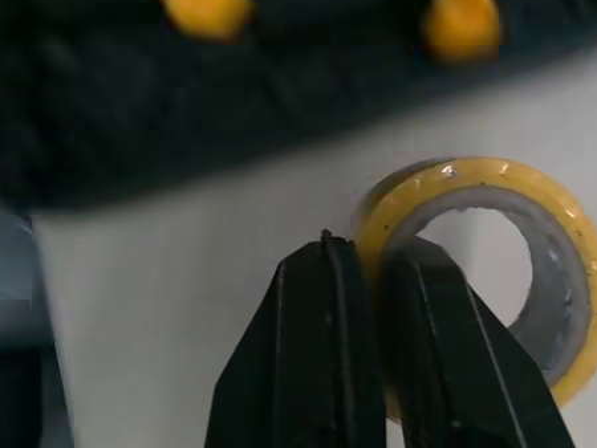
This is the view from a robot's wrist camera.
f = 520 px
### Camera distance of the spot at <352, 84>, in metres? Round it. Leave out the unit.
0.14

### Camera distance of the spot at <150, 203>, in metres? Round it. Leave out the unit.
0.15

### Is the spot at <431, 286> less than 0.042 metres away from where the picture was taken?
no

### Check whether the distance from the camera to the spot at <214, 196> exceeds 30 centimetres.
no

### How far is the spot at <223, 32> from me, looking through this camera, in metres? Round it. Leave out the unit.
0.15

